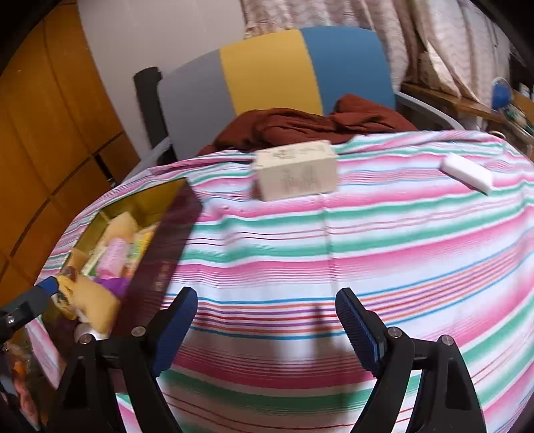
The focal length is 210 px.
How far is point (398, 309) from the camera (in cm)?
13.1
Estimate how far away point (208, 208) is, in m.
0.28
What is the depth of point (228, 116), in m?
0.81
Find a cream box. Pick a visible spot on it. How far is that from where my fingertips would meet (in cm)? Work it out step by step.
Where the fingertips would meet: pixel (267, 289), depth ≈ 12.9 cm
Cream box: pixel (294, 170), depth ≈ 22.6 cm
Ahead = object depth - fingertip depth = 22.6 - 12.9 = 9.7 cm
Right of the fingertips ≈ 3.2 cm
Down from the fingertips ≈ -10.8 cm
Straight-line distance = sqrt(ahead^2 + right^2 + down^2) = sqrt(9.7^2 + 3.2^2 + (-10.8)^2) = 14.9 cm
